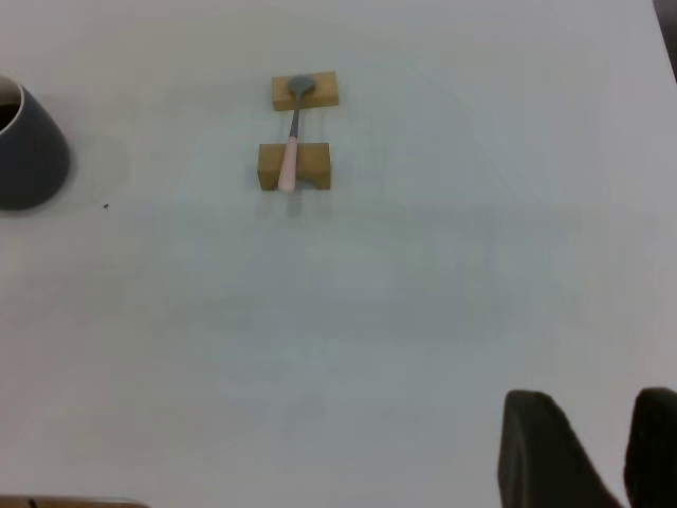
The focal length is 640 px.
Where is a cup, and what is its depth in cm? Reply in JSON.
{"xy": [26, 148], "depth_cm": 49.7}
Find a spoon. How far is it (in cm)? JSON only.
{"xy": [289, 159], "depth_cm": 54.1}
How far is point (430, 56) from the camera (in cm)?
61.6
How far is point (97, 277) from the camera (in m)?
0.510
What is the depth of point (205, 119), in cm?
58.3
